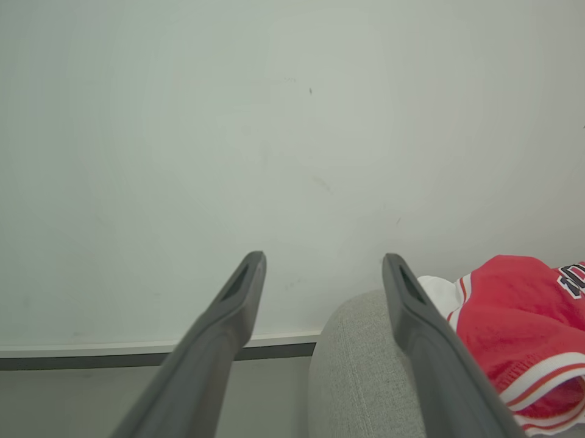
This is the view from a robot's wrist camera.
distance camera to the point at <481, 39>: 47.2 centimetres
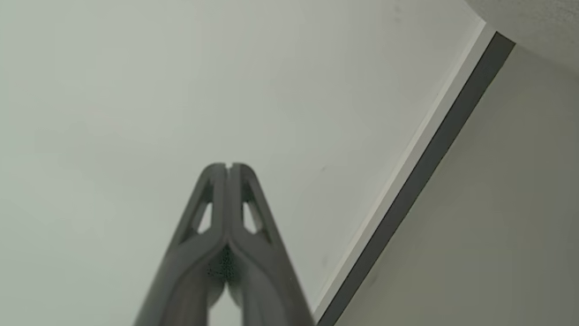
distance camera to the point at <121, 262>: 78.6 centimetres
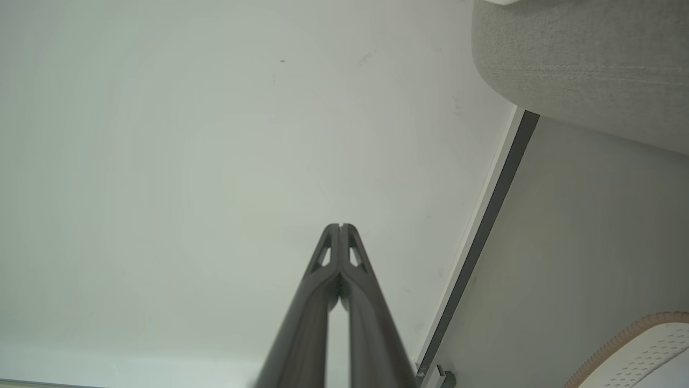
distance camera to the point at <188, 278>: 76.2 centimetres
